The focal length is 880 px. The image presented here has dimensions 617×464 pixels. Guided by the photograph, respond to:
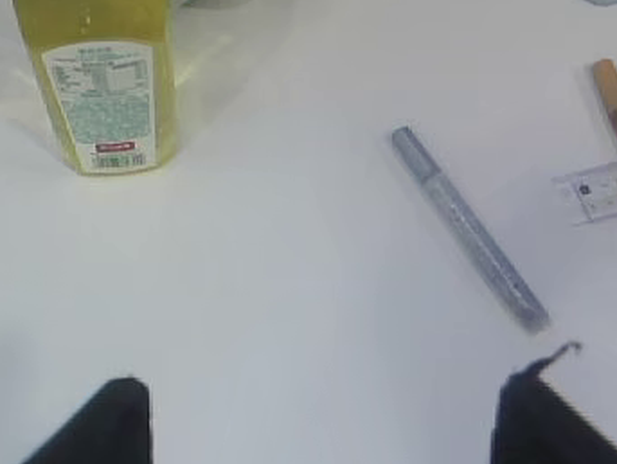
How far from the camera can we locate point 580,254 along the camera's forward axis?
0.475 metres

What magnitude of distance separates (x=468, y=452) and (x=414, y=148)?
0.521 feet

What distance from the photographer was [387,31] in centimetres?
51.1

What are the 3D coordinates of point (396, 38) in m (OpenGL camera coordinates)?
(0.051, 0.112, -0.510)

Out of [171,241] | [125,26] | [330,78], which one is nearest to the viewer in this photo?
[125,26]

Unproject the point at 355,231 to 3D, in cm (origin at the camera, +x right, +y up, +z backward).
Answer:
(2.5, 0.1, -46.4)

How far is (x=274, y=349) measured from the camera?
0.436 m

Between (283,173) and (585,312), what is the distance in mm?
174

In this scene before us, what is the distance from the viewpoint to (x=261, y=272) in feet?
1.473

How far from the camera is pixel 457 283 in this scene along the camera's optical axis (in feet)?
1.510

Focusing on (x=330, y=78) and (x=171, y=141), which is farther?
(x=330, y=78)

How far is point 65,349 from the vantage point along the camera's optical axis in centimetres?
42.4

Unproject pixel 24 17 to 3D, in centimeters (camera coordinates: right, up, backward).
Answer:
(-10.8, 8.2, -33.4)

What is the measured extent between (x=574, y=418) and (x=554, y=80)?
0.436 metres

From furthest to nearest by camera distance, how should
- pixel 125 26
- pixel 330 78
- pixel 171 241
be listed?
1. pixel 330 78
2. pixel 171 241
3. pixel 125 26

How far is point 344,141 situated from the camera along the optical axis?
0.482 m

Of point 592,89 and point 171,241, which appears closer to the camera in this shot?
point 171,241

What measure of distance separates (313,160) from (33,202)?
14.6cm

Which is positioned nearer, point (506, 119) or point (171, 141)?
point (171, 141)

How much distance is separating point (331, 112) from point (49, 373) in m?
0.201

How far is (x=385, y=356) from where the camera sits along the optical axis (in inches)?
17.39

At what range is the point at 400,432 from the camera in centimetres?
42.9

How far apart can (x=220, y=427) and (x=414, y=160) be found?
0.566 ft
